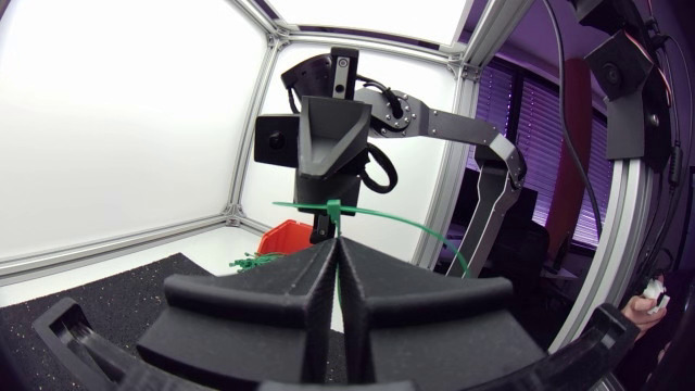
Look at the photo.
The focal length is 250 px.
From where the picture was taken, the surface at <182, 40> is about 486 millimetres away.
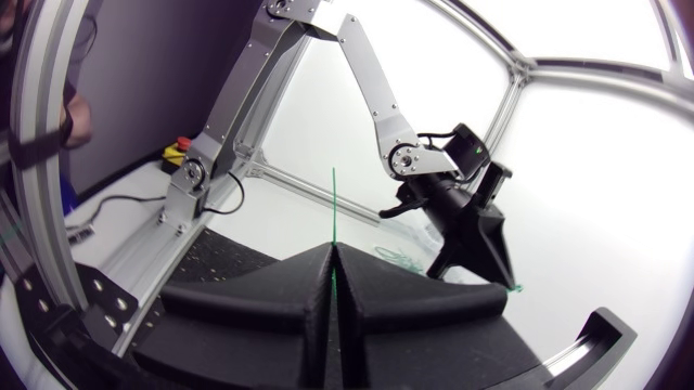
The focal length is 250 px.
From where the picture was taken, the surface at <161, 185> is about 445 millimetres away.
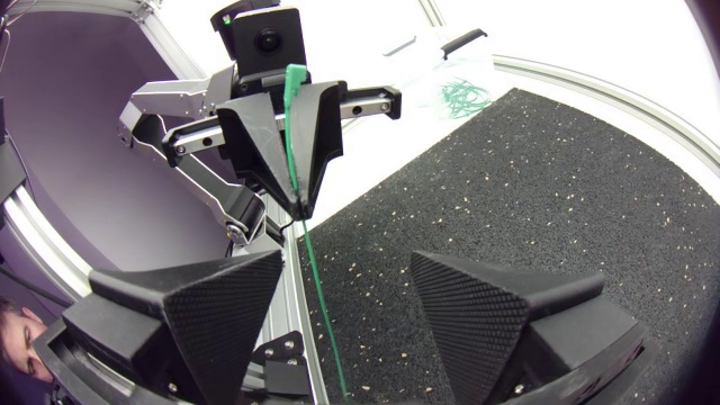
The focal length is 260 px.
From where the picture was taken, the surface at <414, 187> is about 432 millimetres away.
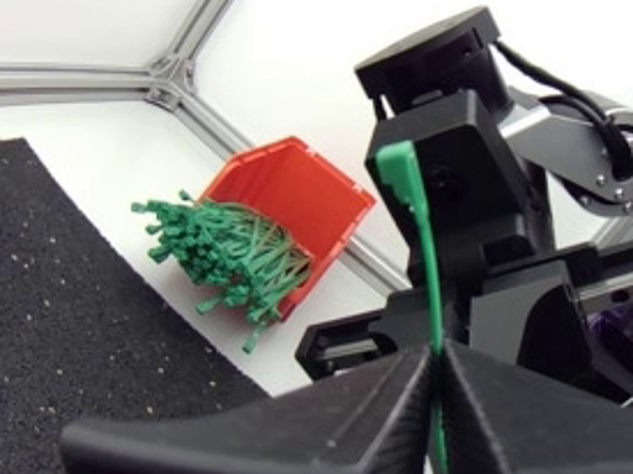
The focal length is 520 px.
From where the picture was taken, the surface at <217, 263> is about 437 millimetres away.
